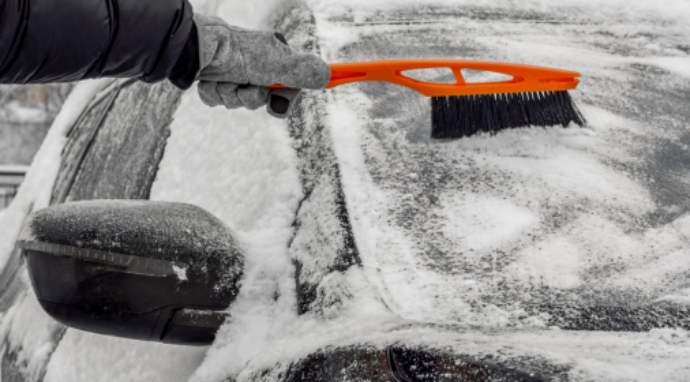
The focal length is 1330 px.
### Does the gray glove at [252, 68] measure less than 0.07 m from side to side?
No.

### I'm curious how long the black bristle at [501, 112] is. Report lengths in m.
0.18 m.

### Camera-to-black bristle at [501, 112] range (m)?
1.65 m.

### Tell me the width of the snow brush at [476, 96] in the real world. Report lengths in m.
0.09 m.

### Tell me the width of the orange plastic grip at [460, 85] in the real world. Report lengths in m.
0.04 m.

